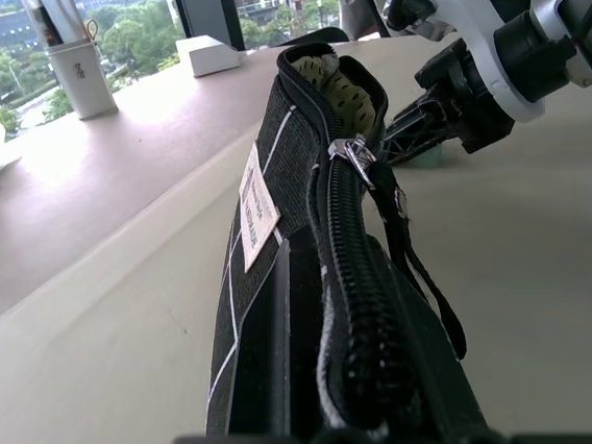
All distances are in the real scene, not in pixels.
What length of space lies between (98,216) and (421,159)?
0.26 m

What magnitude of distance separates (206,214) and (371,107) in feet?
0.58

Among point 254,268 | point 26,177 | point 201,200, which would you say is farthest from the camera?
point 26,177

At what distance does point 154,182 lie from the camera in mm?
363

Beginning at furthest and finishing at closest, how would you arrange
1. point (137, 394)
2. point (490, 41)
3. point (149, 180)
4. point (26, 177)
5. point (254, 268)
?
point (26, 177), point (149, 180), point (490, 41), point (137, 394), point (254, 268)

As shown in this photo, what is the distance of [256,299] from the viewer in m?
0.08

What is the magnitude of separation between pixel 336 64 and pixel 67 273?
221 mm

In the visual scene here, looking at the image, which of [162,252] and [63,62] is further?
[63,62]

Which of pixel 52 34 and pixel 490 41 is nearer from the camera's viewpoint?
pixel 490 41

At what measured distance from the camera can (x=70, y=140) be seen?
525 mm

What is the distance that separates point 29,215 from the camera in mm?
357

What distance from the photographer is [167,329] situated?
209mm

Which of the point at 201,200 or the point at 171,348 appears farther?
the point at 201,200

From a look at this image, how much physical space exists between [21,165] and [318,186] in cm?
51.5

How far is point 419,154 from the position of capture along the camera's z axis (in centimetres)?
29.5

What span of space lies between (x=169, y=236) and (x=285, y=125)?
174 mm

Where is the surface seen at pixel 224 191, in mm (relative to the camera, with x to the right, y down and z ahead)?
(-56, -24, 321)

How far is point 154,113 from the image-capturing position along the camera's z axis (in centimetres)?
55.2

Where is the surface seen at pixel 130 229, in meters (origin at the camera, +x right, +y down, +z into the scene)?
(-0.122, 0.006, 0.301)

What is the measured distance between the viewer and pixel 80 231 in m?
0.31

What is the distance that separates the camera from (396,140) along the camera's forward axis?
284 millimetres

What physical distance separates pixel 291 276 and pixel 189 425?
0.12 m

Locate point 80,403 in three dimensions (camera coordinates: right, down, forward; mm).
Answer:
(-96, 82, 180)
